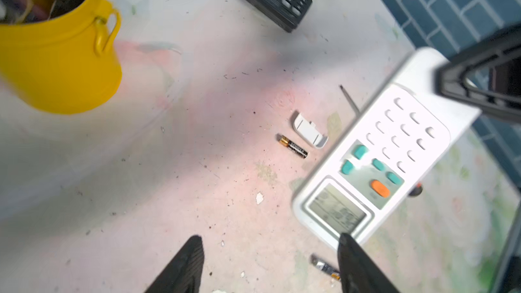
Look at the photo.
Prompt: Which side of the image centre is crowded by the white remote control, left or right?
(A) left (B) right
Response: B

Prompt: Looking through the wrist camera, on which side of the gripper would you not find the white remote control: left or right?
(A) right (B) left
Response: B

